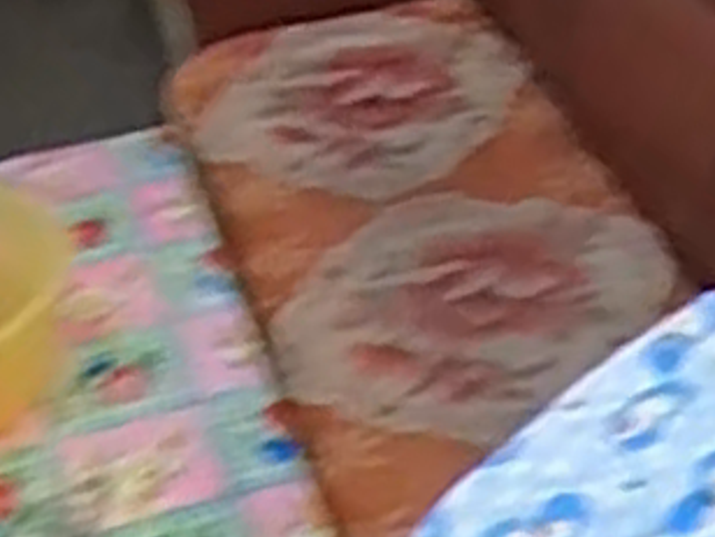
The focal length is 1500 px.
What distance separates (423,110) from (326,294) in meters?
0.399

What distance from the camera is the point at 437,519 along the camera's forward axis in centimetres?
118.3

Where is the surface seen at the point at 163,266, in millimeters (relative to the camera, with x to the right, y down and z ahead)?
(-216, -2, 1719)

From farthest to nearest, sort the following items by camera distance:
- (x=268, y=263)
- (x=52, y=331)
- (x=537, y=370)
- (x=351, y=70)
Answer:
1. (x=351, y=70)
2. (x=268, y=263)
3. (x=537, y=370)
4. (x=52, y=331)

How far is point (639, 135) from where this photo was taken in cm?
193.8

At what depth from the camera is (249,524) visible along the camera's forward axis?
1397mm

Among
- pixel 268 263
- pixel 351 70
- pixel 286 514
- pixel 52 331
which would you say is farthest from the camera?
pixel 351 70

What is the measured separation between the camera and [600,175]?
6.513 feet

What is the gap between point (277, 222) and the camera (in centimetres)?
203.9

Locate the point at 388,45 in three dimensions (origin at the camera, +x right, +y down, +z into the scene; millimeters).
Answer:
(48, -335, 2277)

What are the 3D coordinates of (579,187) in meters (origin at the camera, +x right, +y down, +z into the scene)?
(0.294, -0.108, 1.984)

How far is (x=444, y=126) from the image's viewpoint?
83.26 inches

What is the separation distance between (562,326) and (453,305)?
0.476 feet

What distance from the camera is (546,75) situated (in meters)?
2.118

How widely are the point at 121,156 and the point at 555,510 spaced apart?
970 millimetres

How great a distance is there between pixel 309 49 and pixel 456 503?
49.35 inches

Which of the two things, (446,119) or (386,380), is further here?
(446,119)

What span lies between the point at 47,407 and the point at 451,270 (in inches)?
22.33

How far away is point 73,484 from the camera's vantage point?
4.817 feet

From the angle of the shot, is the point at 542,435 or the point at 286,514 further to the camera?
the point at 286,514

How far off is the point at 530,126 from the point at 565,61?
0.100 meters

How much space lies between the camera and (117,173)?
1.875 metres

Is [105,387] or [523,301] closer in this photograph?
[105,387]
